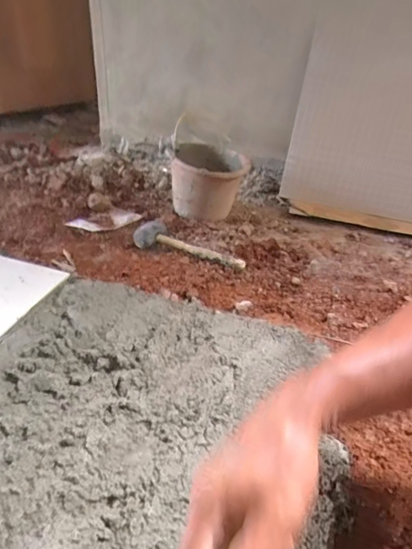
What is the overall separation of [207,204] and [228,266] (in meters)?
0.298

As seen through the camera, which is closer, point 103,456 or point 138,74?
point 103,456

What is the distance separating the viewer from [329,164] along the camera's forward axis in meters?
1.319

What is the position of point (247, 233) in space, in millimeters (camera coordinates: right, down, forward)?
(128, -128, 1158)

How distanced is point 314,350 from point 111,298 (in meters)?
0.434

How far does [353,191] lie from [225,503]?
49.55 inches

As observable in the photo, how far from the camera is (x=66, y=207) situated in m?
1.208

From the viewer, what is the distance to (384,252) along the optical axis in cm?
110.6

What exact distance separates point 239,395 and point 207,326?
17.5 cm

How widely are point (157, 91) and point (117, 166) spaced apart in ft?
1.154

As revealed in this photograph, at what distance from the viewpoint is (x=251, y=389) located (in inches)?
24.82

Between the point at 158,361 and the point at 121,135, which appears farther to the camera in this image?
the point at 121,135

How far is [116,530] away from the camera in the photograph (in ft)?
1.488

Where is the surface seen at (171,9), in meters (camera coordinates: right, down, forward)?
(-0.120, -0.923, 1.313)

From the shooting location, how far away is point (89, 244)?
1.022 m

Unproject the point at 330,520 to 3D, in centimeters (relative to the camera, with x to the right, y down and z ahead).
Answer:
(15.6, 30.7, 47.1)

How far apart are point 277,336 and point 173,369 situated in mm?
215

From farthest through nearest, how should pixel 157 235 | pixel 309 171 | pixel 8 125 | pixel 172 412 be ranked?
1. pixel 8 125
2. pixel 309 171
3. pixel 157 235
4. pixel 172 412

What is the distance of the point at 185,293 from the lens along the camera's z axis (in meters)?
0.870

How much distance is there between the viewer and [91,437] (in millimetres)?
543

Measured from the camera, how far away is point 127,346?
69.6cm

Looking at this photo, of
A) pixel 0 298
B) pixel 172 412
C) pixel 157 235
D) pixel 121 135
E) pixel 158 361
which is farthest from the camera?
pixel 121 135
